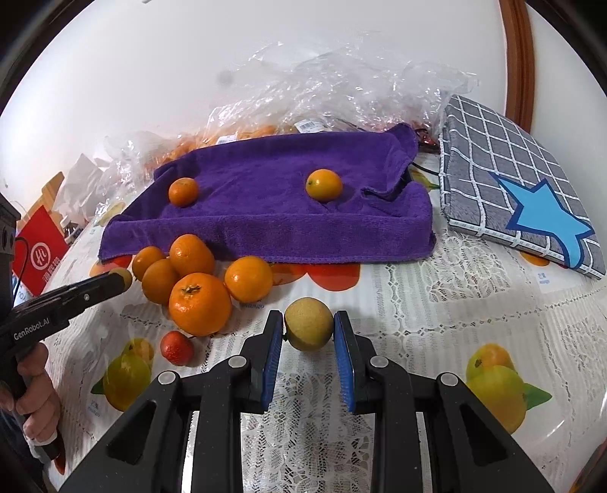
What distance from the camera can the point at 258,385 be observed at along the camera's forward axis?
6.5 cm

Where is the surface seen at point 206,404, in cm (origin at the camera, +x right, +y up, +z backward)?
(-2.8, -4.1, -5.2)

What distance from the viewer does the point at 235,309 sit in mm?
157

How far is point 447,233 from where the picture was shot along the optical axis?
0.591 feet

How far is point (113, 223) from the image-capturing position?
20.8 centimetres

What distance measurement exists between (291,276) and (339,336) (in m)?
0.083

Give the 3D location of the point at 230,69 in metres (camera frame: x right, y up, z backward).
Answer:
(-0.166, 0.403, -0.358)

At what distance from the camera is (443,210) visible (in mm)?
186

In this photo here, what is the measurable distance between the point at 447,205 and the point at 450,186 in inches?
1.28

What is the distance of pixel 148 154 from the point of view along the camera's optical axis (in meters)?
0.350

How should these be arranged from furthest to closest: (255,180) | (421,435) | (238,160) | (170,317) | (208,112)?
(208,112), (238,160), (255,180), (170,317), (421,435)

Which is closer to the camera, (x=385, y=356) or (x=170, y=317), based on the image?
(x=385, y=356)

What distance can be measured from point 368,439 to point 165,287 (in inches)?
6.66

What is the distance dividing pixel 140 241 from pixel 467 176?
376 millimetres

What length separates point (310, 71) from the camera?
13.29 inches

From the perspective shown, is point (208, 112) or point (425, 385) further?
point (208, 112)

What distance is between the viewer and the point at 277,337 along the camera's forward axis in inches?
3.78

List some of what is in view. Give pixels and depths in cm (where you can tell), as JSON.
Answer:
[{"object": "plush purple towel", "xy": [273, 212]}, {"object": "largest", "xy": [200, 303], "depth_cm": 12.5}, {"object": "blue star", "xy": [511, 185]}, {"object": "desk", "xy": [436, 303], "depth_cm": 13.8}, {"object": "tiny red fruit", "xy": [176, 347], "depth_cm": 12.1}]
